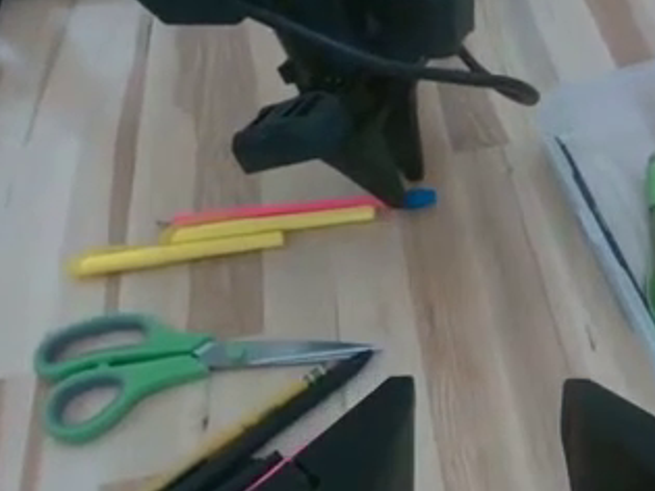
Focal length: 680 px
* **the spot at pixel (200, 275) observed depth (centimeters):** 43.4
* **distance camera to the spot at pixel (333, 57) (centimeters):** 35.6
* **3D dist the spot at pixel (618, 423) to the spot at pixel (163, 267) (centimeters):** 38.8
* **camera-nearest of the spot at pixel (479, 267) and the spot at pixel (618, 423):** spot at pixel (618, 423)
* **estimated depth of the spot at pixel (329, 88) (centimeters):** 36.5
